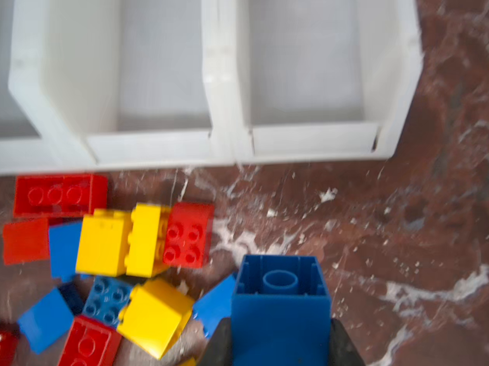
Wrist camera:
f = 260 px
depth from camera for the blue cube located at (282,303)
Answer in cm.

Looks like 7.8 cm.

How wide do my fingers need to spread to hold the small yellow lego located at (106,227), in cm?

My estimate is 3.6 cm.

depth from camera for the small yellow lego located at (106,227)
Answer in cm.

Close to 19.9 cm.

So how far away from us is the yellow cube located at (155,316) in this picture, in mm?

Maybe 191 mm.

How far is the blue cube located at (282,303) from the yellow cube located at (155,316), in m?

Just about 0.156 m.

